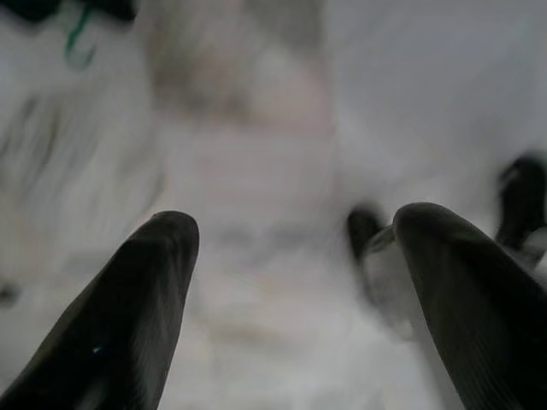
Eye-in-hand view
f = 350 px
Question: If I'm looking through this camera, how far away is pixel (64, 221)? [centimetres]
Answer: around 76 centimetres

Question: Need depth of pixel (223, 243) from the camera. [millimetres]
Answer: around 636 millimetres

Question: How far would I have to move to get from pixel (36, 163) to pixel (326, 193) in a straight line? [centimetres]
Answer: around 60 centimetres

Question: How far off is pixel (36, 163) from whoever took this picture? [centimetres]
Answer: around 72 centimetres

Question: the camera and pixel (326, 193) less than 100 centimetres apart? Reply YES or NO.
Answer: YES

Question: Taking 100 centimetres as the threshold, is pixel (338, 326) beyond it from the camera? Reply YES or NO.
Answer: NO

